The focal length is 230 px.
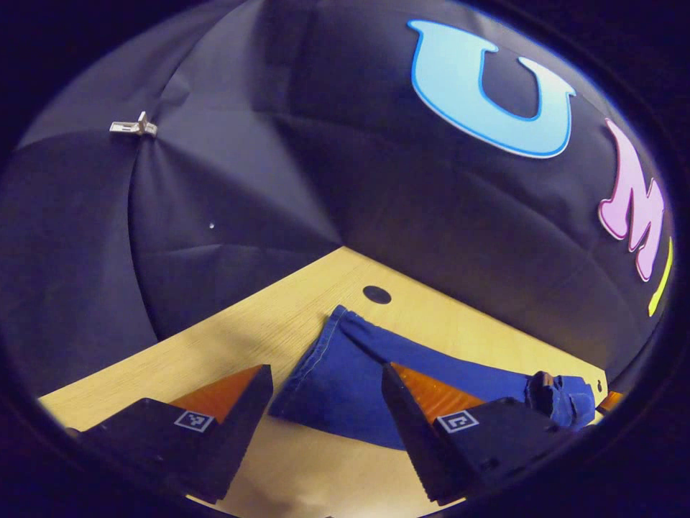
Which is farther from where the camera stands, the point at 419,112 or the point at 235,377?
the point at 419,112

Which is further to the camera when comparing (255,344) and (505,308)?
(505,308)

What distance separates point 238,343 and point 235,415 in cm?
14.8

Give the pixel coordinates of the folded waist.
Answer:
(560,403)

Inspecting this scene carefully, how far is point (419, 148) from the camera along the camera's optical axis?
0.32m

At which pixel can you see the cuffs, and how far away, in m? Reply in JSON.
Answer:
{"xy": [330, 367], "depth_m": 0.214}

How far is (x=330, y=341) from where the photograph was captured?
0.25 m

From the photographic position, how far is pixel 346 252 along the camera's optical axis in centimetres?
51.8

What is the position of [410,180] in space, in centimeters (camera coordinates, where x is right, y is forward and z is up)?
(11.4, 36.6, 15.2)

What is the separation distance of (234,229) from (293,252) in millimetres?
149

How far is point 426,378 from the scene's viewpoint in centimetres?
11.9

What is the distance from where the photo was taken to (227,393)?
9.2 cm

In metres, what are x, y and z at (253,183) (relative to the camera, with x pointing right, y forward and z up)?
(-0.187, 0.425, 0.178)

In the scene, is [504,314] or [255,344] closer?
[255,344]

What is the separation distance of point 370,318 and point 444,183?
27.2 cm

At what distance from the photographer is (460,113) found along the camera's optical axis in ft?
0.81

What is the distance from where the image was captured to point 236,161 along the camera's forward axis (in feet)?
1.28

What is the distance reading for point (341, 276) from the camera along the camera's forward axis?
0.41 meters

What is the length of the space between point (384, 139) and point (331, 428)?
44.2 cm
